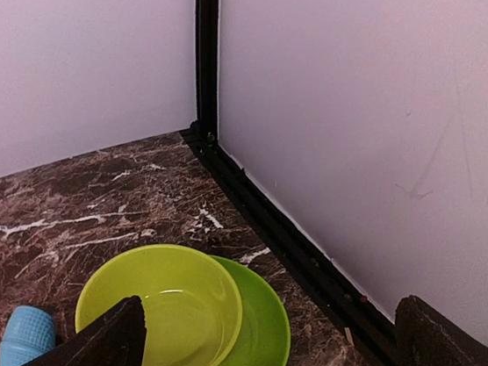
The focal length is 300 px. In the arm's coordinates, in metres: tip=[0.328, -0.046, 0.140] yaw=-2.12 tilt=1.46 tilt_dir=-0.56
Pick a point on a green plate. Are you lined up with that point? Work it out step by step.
Green plate: pixel (261, 351)
Spot straight below the gripper: below the picture
Error right in the picture ~ 0.002 m
Error up in the picture ~ 0.037 m
Picture right, in the arm's axes = (cos(yaw), sin(yaw)) = (cos(-2.12), sin(-2.12)) = (-0.522, -0.853)
Picture up, in the arm's axes = (-sin(yaw), cos(yaw)) = (0.853, -0.522)
Move = error right * picture right + error up * picture up = 0.002 * (-0.522, -0.853) + 0.037 * (0.853, -0.522) = (0.031, -0.021) m
Goal = tip + move = (0.328, -0.046) + (0.031, -0.021) = (0.359, -0.067) m
Distance to move = sqrt(0.031**2 + (-0.021)**2) = 0.037 m
Lined up (within 0.02 m)? 0.037 >= 0.02, so no
